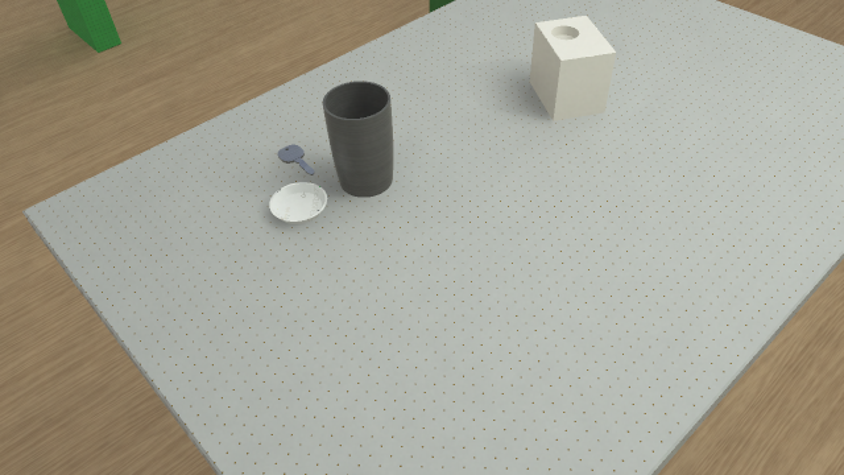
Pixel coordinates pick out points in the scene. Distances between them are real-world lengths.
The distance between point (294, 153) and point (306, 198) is 7.6 cm.
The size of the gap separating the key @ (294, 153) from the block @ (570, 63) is 27.5 cm.
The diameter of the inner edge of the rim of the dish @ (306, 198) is 5.3 cm.
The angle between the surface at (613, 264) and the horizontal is 0 deg.
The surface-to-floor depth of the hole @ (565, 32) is 1.1 cm.
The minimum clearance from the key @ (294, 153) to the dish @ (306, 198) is 2.3 cm.
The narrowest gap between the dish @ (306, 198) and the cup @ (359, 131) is 1.9 cm.
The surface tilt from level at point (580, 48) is 0 deg.
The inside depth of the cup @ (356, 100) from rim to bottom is 9.7 cm.
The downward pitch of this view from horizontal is 46 deg.
